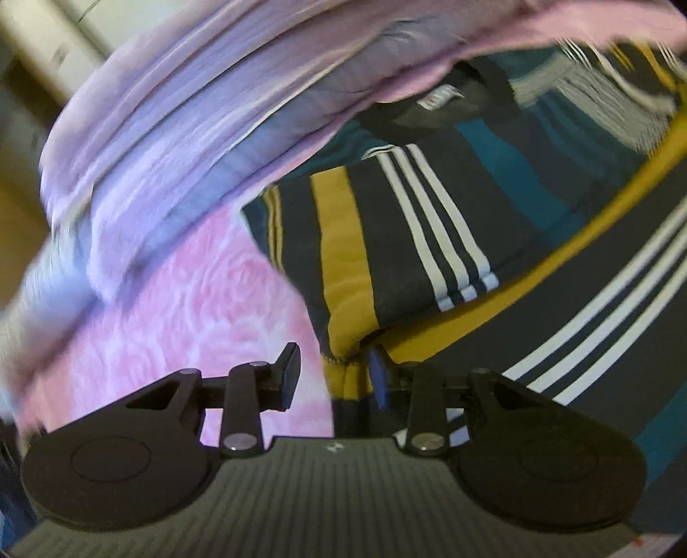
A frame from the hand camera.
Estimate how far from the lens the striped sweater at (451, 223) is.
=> 19.4 centimeters or so.
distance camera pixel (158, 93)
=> The camera is 28.8 centimeters from pixel (158, 93).
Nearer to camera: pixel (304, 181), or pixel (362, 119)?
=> Pixel (304, 181) is the nearer one.
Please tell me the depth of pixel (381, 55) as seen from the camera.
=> Its depth is about 33.9 centimeters.
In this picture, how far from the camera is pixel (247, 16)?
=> It's roughly 26.9 centimeters from the lens.
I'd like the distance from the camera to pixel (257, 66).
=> Approximately 31.1 centimeters.
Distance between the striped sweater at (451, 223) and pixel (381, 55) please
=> Best guess: 28.5 centimeters.
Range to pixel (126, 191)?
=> 32.6 centimeters or so.
